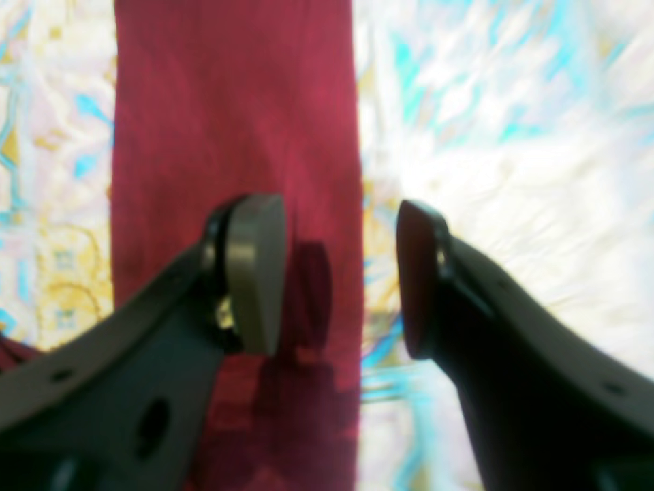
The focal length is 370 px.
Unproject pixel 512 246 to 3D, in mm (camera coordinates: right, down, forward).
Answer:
(82, 0, 163)

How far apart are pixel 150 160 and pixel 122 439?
0.490 ft

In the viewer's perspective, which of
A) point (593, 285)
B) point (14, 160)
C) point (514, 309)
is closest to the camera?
point (514, 309)

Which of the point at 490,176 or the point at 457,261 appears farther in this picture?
the point at 490,176

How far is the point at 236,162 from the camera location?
17.7cm

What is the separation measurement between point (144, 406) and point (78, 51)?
0.664 ft

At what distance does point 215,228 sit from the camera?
89 millimetres

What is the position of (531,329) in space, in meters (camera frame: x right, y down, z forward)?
(0.036, 0.015, 0.064)

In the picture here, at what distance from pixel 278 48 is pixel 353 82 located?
40 millimetres

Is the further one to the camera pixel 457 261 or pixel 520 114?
pixel 520 114

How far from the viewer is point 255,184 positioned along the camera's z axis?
175 millimetres

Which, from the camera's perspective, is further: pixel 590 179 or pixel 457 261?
pixel 590 179

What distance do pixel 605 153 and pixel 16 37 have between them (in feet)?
0.97

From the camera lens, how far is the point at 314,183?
173 millimetres

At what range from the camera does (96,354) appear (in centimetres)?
6.1

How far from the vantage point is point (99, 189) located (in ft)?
0.60

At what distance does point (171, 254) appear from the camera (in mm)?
175

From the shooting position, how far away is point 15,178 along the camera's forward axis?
0.19 meters

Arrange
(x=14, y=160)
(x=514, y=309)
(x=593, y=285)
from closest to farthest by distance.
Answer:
(x=514, y=309) < (x=593, y=285) < (x=14, y=160)

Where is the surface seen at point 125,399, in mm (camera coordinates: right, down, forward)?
(-33, 25, 61)

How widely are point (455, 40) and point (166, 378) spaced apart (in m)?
0.19

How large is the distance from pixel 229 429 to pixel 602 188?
196 millimetres

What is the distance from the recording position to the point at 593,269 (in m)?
0.16
